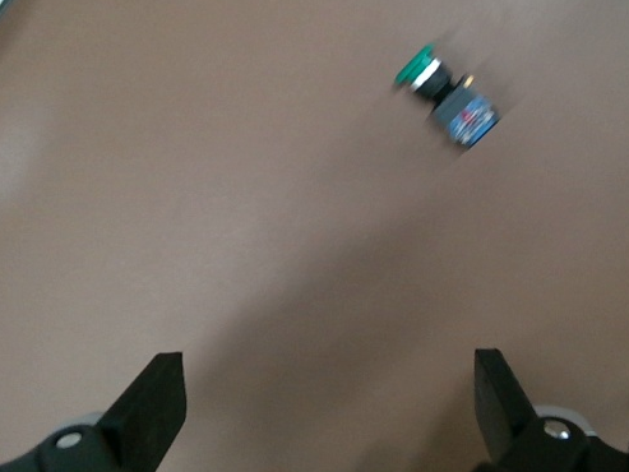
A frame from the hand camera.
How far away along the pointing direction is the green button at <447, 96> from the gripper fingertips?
21.8 centimeters

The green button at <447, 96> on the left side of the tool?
nope

